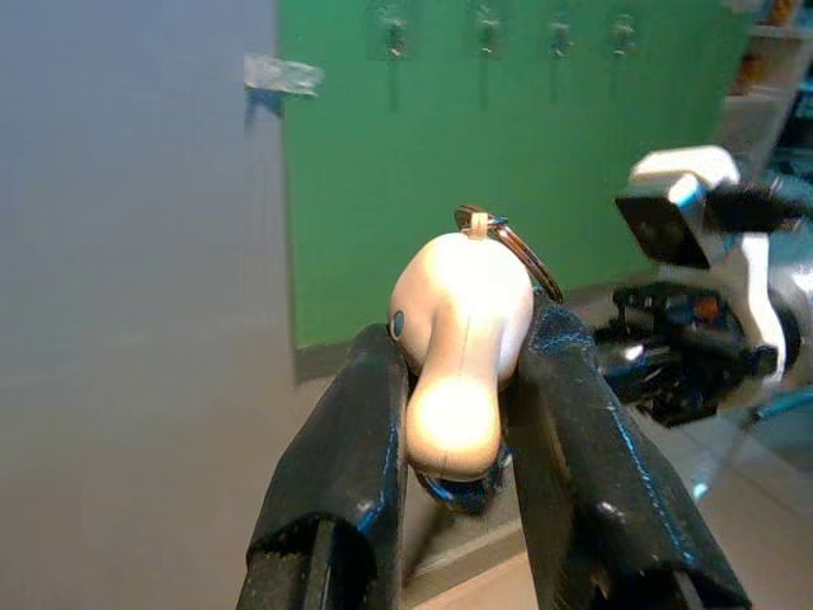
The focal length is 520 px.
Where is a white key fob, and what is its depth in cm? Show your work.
Location: (459, 318)
Opposite edges: (389, 328), (517, 360)
Apparent size = sqrt((517 - 389)^2 + (360 - 328)^2) = 132 px
True size ≈ 2.2 cm
Distance from the camera = focal length * true size / apparent size = 520 * 2.2 / 132 = 8.7 cm
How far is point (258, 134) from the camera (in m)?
0.45
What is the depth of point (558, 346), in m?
0.08
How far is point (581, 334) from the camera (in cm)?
8.5
